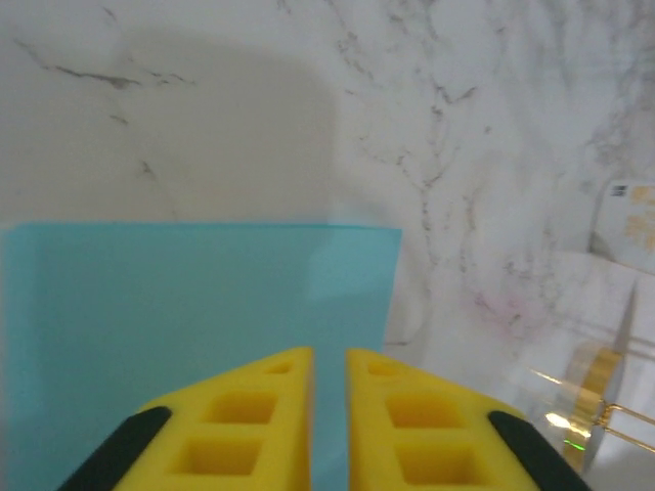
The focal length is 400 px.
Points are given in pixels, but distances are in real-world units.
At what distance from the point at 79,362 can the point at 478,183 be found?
0.154m

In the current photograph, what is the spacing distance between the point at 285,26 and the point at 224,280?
0.198 feet

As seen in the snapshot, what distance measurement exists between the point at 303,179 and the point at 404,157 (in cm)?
4.3

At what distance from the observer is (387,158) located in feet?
0.411

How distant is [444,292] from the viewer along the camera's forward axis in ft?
0.560

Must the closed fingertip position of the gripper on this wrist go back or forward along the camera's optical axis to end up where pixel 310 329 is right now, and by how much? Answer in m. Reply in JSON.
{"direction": "forward", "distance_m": 0.024}

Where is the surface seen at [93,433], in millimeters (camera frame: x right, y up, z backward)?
(-48, -39, -82)

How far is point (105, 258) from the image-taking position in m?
0.076

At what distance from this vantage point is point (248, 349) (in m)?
0.105

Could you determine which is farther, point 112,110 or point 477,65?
point 477,65

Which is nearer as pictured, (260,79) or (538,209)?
(260,79)

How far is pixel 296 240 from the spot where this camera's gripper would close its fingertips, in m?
0.034

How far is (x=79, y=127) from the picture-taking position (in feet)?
0.223

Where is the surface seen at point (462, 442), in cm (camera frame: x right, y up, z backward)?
(1.9, -2.8, -5.6)

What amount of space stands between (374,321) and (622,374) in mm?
529

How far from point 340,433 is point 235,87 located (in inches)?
4.69

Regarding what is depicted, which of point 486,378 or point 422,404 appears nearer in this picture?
point 422,404

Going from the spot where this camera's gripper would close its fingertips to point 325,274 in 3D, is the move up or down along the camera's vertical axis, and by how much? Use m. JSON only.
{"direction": "up", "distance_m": 0.021}

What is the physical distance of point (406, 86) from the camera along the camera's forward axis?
0.124 meters

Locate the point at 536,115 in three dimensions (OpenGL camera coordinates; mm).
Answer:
(103, 63, -195)

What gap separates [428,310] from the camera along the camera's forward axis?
0.165m

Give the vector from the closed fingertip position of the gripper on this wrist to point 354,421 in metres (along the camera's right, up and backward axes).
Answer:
(0.004, 0.001, 0.032)

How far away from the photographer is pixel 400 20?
116mm

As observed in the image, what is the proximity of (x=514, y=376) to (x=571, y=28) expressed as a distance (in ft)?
0.685

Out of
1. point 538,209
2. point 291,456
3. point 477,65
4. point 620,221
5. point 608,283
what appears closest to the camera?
point 291,456

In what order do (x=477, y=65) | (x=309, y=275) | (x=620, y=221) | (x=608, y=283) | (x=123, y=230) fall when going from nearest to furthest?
(x=123, y=230)
(x=309, y=275)
(x=477, y=65)
(x=620, y=221)
(x=608, y=283)

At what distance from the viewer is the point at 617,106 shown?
29.1cm
